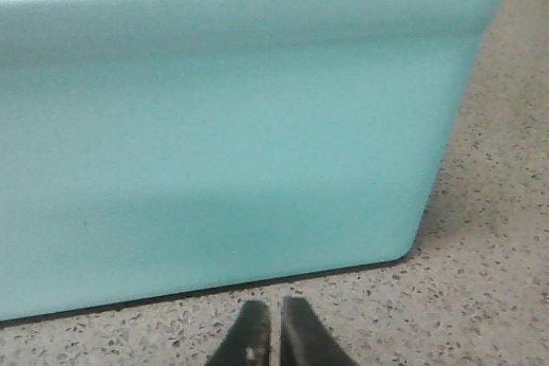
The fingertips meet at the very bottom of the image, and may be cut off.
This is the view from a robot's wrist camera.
| gripper move toward the blue box located at (189, 151) (cm; use signs: + is right and down and forward) | -2.2, -3.7, 4.4 |
